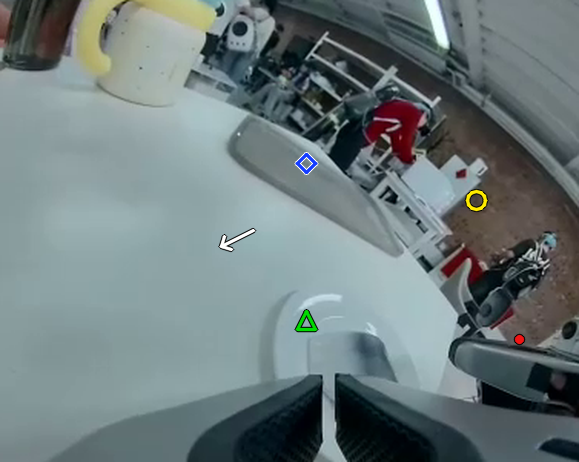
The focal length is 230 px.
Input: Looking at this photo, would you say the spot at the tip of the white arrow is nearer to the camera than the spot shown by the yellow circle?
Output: Yes
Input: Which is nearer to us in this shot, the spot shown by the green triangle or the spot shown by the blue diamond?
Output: The nearer one is the spot shown by the green triangle.
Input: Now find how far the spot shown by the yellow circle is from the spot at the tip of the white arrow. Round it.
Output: It comes to 160 in.
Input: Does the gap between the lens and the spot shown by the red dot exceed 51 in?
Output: Yes
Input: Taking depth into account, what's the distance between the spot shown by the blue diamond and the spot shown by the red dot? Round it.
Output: ~169 in
